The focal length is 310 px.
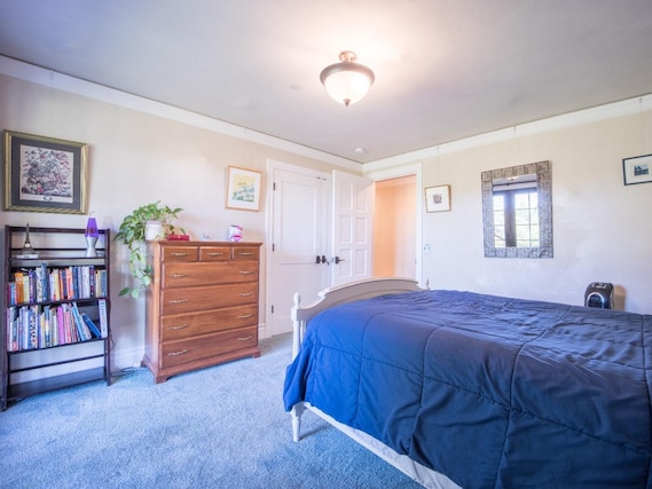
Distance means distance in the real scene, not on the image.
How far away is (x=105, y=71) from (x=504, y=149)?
387 cm

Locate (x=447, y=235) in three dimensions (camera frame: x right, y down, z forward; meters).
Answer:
(1.57, -0.12, 3.90)

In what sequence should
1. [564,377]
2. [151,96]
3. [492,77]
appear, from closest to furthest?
[564,377]
[492,77]
[151,96]

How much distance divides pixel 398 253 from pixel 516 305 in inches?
160

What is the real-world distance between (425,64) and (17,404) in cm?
372

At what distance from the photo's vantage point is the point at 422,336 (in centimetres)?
131

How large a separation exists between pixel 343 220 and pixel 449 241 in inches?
56.9

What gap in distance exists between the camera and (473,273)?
3632 mm

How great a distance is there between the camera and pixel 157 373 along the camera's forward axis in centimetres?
253

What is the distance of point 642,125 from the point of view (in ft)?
8.56

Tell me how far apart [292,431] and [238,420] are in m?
0.38

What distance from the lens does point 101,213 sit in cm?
271

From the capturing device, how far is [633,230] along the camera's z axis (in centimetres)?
265

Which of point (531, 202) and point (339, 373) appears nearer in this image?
point (339, 373)

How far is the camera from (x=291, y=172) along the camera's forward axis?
404 cm

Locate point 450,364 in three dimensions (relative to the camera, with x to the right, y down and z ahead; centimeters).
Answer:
(48, 46, 117)

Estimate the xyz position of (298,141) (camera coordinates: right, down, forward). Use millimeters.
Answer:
(-343, -1321, 3977)

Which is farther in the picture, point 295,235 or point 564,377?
point 295,235

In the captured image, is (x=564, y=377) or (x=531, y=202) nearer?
(x=564, y=377)

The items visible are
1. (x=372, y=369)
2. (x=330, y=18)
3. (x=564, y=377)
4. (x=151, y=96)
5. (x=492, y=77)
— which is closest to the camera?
(x=564, y=377)

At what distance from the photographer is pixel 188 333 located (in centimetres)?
268

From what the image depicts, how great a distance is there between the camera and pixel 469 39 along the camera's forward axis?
1948 millimetres

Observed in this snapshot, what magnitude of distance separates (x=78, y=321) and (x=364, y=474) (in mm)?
2302
